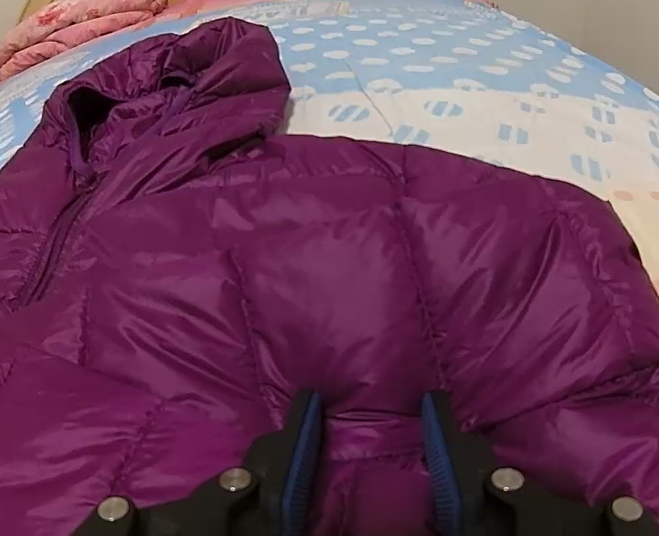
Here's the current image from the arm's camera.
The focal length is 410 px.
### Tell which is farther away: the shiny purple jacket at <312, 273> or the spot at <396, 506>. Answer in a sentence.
Of the shiny purple jacket at <312, 273> and the spot at <396, 506>, the one farther from the camera is the shiny purple jacket at <312, 273>.

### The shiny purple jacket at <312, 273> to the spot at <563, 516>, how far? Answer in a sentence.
The vector from the shiny purple jacket at <312, 273> to the spot at <563, 516> has a length of 10.4 cm.

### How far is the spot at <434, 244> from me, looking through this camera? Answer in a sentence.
The spot at <434, 244> is at a depth of 13.6 cm.

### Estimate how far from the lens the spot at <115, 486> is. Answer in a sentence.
Relative to the camera, the spot at <115, 486> sits at a depth of 9.1 cm.

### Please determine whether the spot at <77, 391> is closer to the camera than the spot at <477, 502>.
no

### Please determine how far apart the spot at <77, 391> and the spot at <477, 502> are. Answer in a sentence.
The spot at <77, 391> and the spot at <477, 502> sit about 12.4 cm from each other.

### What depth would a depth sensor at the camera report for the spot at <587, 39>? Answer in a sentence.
Judging by eye, the spot at <587, 39> is 133.2 cm from the camera.

